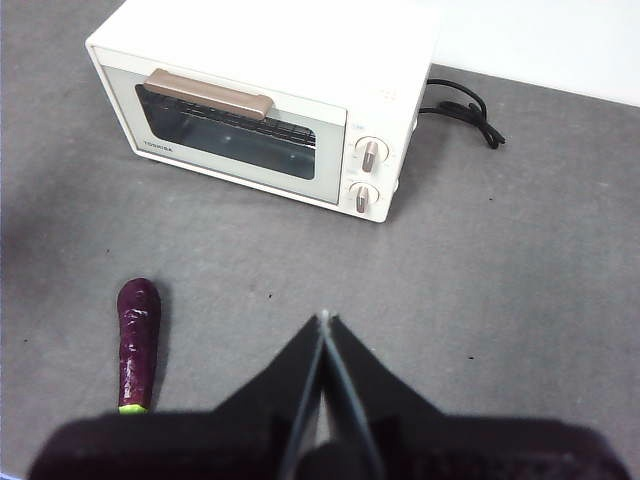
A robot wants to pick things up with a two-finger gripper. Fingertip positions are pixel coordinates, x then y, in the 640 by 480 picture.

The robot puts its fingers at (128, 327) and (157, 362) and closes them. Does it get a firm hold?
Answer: No

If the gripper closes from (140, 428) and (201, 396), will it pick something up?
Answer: No

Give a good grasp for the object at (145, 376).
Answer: [[115, 349], [168, 339]]

